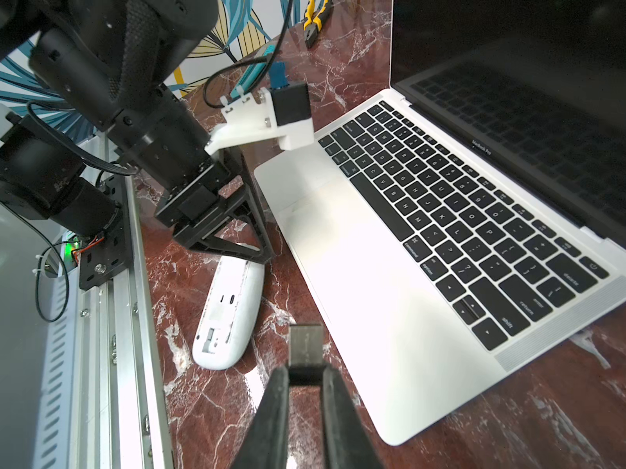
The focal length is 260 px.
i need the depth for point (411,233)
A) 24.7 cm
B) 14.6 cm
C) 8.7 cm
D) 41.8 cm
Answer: A
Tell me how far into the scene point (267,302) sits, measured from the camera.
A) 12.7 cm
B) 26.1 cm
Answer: B
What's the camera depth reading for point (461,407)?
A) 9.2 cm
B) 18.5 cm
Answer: B
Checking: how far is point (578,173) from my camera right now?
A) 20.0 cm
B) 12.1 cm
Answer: A
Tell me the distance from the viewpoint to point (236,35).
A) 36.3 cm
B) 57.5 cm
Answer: B
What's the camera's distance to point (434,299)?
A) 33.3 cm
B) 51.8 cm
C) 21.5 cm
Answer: C
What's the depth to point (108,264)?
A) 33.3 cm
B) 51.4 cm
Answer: A
